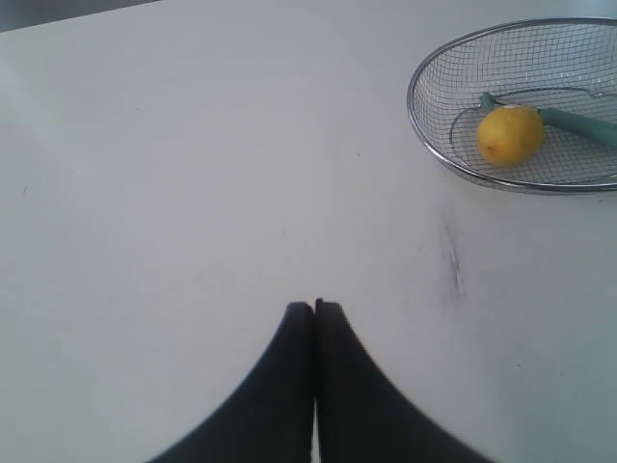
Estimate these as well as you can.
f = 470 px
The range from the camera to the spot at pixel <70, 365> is 16.4in.
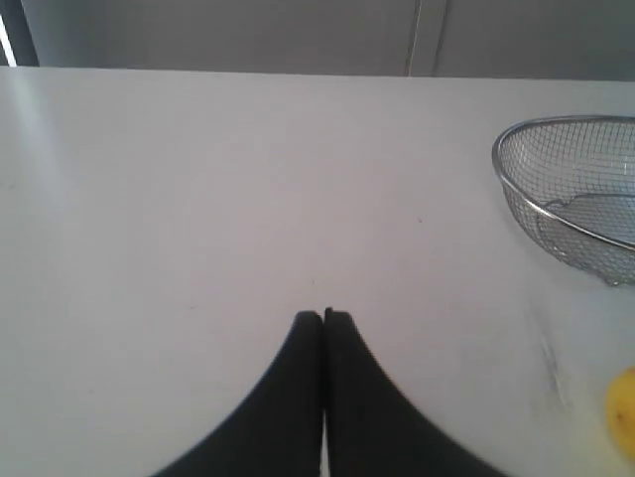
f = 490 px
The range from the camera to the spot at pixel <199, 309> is 13.1in.
